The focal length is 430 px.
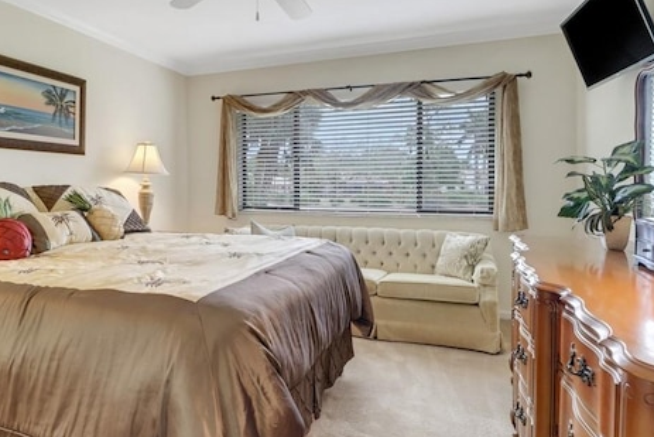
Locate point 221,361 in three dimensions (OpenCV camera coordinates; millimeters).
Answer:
(-327, 435, 1298)

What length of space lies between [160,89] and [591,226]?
413cm

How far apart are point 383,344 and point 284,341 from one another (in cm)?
202

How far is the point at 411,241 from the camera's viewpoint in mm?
4029

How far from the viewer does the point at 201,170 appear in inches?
195

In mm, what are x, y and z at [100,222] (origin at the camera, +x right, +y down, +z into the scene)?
(-1603, 29, 2892)

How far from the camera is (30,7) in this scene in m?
2.99

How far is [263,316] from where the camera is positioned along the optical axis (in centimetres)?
154

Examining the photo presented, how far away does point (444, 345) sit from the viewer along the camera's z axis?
3444 mm

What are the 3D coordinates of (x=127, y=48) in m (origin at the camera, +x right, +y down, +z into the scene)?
(-1.96, -1.67, 3.98)

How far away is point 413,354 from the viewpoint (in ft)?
10.7

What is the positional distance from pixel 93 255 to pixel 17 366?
0.87 meters

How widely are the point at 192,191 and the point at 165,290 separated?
371cm

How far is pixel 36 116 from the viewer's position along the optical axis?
309 centimetres

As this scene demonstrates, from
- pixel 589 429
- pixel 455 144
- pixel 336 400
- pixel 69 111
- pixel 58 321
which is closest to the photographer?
pixel 589 429

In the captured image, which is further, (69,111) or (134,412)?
(69,111)

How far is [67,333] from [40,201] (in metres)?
1.95

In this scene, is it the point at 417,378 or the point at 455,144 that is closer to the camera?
the point at 417,378

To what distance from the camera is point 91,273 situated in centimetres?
173

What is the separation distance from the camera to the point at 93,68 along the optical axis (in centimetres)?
363

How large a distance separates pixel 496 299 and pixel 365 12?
2.49 meters

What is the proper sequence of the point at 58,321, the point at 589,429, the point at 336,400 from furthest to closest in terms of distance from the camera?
the point at 336,400, the point at 58,321, the point at 589,429

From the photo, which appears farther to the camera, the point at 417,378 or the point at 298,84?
the point at 298,84
